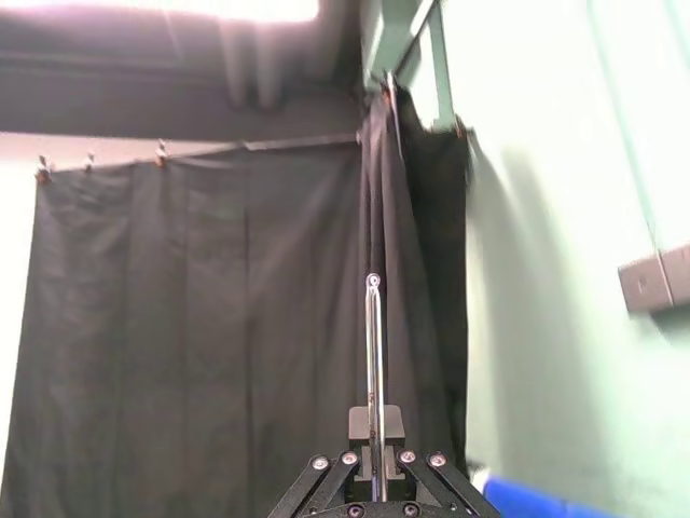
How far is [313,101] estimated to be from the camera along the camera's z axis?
3060 mm

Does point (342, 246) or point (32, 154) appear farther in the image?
point (32, 154)

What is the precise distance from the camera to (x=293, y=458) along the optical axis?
1.13 meters

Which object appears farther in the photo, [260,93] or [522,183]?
[260,93]

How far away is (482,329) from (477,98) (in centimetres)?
73.5

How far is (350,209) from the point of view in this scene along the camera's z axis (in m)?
1.34

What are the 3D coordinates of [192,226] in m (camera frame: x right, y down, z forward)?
(-0.493, -0.125, 1.332)

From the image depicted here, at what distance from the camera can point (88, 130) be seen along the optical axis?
9.132 ft

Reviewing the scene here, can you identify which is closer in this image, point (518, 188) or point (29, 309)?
point (518, 188)

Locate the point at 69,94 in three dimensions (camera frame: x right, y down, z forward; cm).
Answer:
(-188.9, -115.9, 283.9)

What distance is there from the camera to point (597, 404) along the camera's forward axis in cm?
82.7

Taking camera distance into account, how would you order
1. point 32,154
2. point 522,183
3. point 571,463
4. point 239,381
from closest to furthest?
point 571,463 < point 522,183 < point 239,381 < point 32,154

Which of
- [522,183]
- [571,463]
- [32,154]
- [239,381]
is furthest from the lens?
[32,154]

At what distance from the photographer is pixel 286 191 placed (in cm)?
136.5

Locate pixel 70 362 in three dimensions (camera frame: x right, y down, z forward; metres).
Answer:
(-0.805, 0.278, 1.216)

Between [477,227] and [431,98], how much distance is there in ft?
1.98

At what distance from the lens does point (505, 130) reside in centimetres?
119.0

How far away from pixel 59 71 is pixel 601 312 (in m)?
3.43

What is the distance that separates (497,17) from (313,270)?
0.92m

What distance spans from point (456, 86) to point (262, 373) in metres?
1.19

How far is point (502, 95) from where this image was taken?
120.1 cm

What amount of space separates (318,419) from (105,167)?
1.09 metres

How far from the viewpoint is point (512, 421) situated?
1.11m
